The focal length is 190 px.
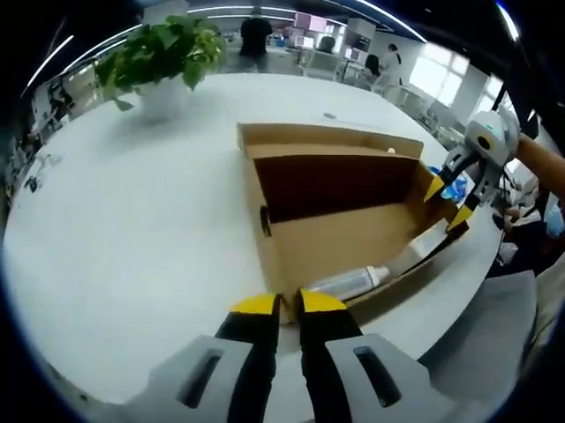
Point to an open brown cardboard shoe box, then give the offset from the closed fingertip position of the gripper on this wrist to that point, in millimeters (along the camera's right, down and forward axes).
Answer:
[335, 233], offset (66, -18, 122)

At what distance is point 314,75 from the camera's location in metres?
2.07

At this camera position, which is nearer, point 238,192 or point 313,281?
point 313,281

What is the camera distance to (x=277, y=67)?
2271 millimetres

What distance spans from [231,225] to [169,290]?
115 mm

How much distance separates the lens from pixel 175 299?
0.16m

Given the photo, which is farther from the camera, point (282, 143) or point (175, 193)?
point (282, 143)

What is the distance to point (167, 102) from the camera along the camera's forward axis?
34.1cm

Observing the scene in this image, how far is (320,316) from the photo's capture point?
81 mm

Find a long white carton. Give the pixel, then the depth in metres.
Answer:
(425, 247), 0.181 metres

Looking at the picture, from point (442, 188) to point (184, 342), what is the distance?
0.39 metres

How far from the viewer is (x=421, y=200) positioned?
0.902ft

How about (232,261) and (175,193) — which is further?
(175,193)

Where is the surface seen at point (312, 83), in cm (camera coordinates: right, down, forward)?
(12.1, -64.4, 78.6)

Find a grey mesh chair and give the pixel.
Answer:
(494, 343)

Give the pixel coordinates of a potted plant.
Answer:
(163,54)

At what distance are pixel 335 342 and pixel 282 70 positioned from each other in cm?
319.5

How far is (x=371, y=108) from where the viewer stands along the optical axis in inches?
27.20

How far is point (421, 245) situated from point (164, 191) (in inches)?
14.45

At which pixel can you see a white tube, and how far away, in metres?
[349,282], 0.178 metres

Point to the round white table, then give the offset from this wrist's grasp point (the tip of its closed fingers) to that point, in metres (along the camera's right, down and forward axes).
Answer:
(132, 220), offset (-0.227, -0.034, 0.078)

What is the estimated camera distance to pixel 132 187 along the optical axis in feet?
0.78

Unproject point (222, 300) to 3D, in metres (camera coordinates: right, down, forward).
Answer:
(-0.071, 0.096, 0.173)
